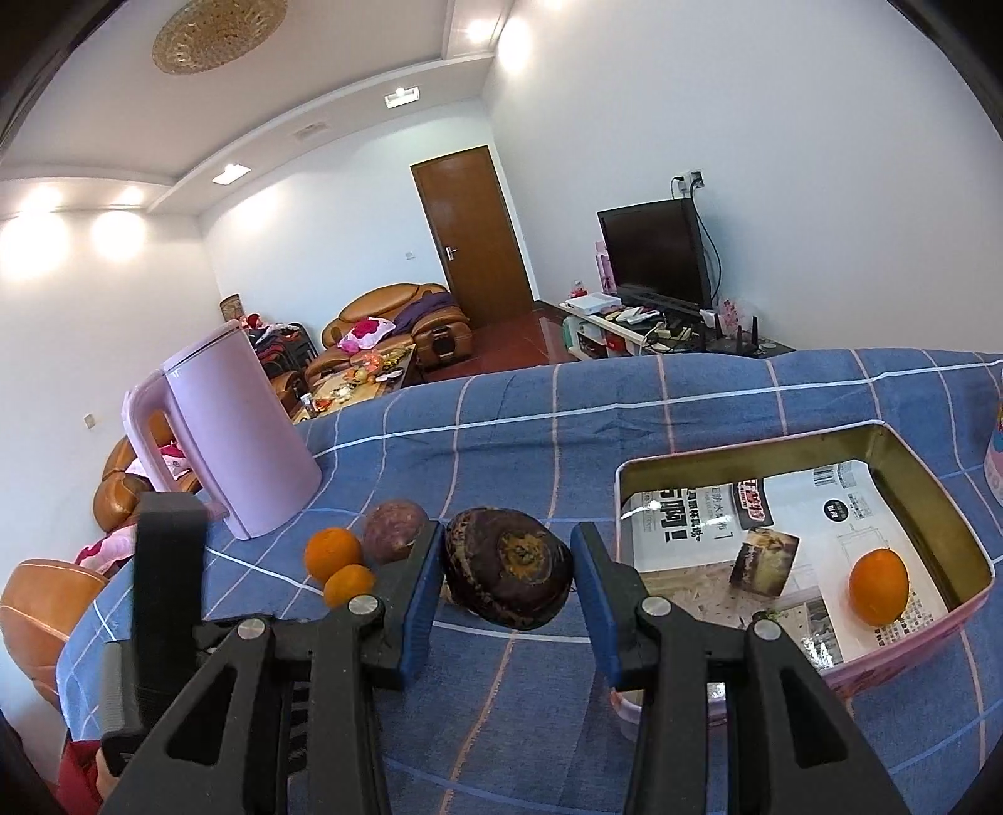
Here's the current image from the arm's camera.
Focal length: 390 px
Estimate the dark round fruit located at (506,567)'s real width, not how big it looks in the image. In centimetres, please. A rough figure will do. Don't use digits.
Answer:
four centimetres
Which is further into the scene, the pink kettle or the dark round fruit located at (506,567)?
Answer:
the pink kettle
Range to the orange located at (353,581), in centimetres? A rough figure will do. Don't use digits.
Answer:
twenty-two centimetres
